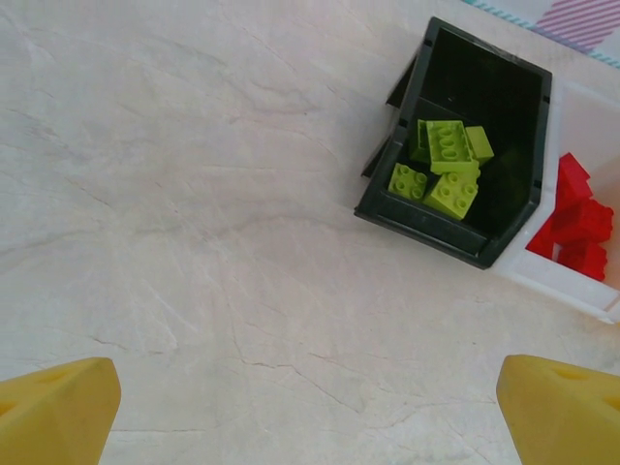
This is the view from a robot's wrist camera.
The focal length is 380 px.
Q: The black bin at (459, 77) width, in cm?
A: 12.1 centimetres
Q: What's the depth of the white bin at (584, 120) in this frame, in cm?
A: 34.7 centimetres
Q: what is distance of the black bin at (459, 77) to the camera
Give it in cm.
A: 35.3 centimetres
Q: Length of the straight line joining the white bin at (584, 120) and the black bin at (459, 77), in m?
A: 0.121 metres
